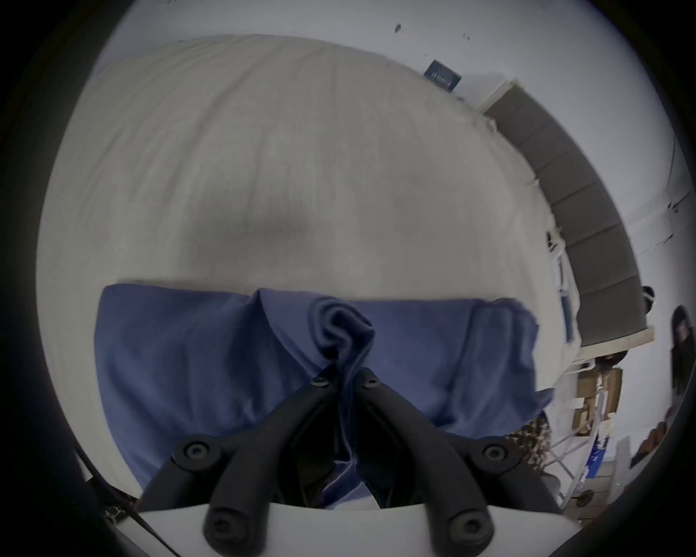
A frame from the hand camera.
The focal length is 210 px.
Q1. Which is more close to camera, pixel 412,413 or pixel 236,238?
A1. Pixel 412,413.

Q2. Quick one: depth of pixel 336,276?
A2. About 15.7 cm.

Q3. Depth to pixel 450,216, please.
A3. About 23.5 cm.

